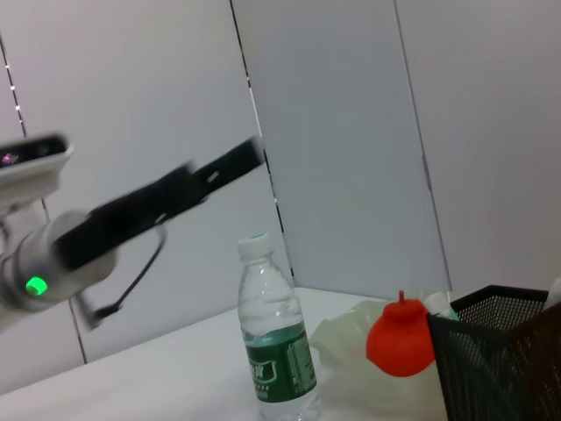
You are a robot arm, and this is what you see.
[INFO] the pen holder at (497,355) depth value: 34.1 centimetres
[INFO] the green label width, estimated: 5.7 centimetres
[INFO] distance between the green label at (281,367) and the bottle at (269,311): 5.2 centimetres
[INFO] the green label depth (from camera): 48.9 centimetres
